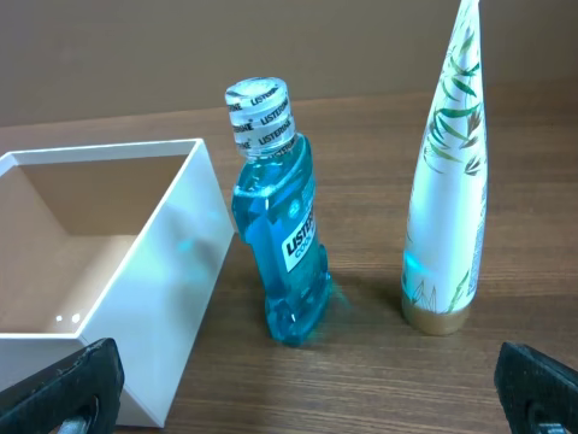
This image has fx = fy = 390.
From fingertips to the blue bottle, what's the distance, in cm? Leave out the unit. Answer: 12
